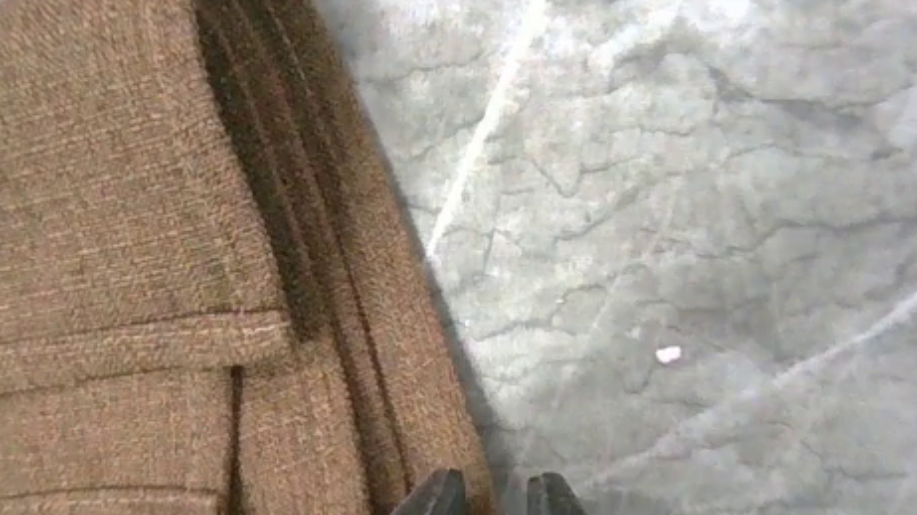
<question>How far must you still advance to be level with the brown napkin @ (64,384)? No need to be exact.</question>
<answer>1 in</answer>
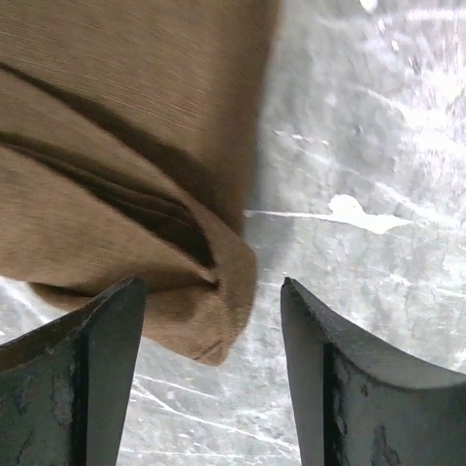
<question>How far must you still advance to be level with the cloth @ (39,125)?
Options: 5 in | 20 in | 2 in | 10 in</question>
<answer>2 in</answer>
